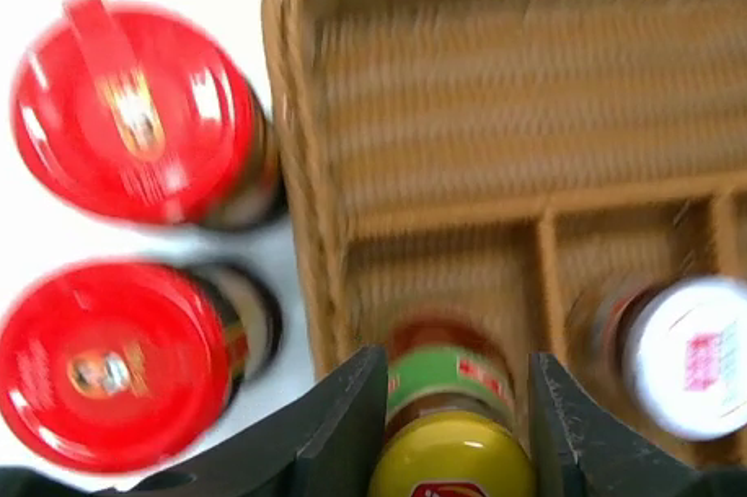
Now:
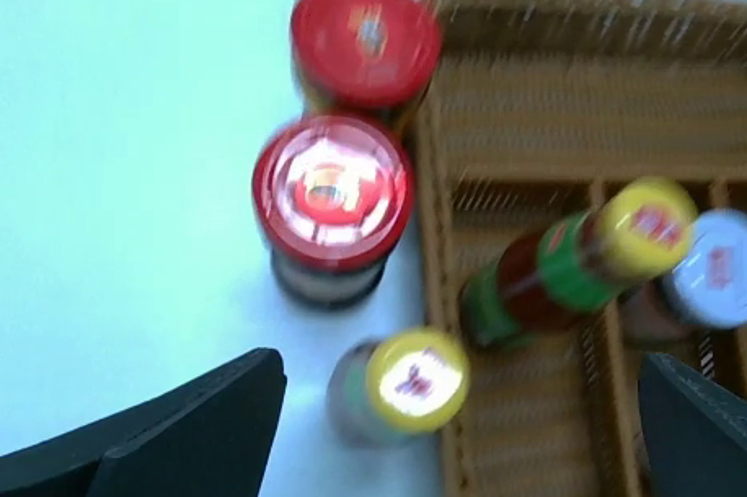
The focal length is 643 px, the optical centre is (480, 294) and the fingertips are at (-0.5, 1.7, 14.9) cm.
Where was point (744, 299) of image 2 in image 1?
[733, 402]
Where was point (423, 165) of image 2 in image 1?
[297, 215]
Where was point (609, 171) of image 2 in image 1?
[563, 200]
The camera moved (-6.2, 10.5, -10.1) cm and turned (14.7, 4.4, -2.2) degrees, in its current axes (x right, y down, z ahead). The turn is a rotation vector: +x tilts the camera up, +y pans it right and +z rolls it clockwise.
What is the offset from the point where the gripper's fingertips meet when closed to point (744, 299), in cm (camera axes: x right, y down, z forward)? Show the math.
Same point in image 1: (733, 402)
Lens distortion: small
With the camera's turn undone = (733, 402) rotated by (-14.7, -4.4, 2.2) degrees = (688, 587)
Parallax in y = 587 − 299 = 288 px
Pixels from centre = 587 − 294 = 293 px
Depth = (focal length × move down − pixels from centre × move ahead) ÷ parallax = (643 × 10.5 − 293 × (-10.1)) ÷ 288 = (6751.5 − (-2959.3)) ÷ 288 = 9710.8 ÷ 288 = 33.7 cm
Right of the camera ≈ 14.0 cm
Down from the camera ≈ 0.2 cm
Offset = (right, down, depth) − fingertips = (14.0, 0.2, 33.7) − (-0.5, 1.7, 14.9) = (14.5, -1.5, 18.8) cm
Between the fingers? no
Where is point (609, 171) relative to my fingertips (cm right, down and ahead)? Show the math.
Same point in image 1: (563, 200)
Lens distortion: small
With the camera's turn undone = (563, 200) rotated by (-14.7, -4.4, 2.2) degrees = (513, 368)
Parallax in y = 368 − 171 = 197 px
Pixels from centre = 368 − 294 = 74 px
Depth = (focal length × move down − pixels from centre × move ahead) ÷ parallax = (643 × 10.5 − 74 × (-10.1)) ÷ 197 = (6751.5 − (-747.4)) ÷ 197 = 7498.9 ÷ 197 = 38.1 cm
Right of the camera = (x − centre x) × depth ÷ focal length = (609 − 480) × 38.1 ÷ 643 = 7.6 cm
Down from the camera = (y − centre y) × depth ÷ focal length = (171 − 294) × 38.1 ÷ 643 = -7.3 cm
Offset = (right, down, depth) − fingertips = (7.6, -7.3, 38.1) − (-0.5, 1.7, 14.9) = (8.1, -9.0, 23.2) cm
Between the fingers? no
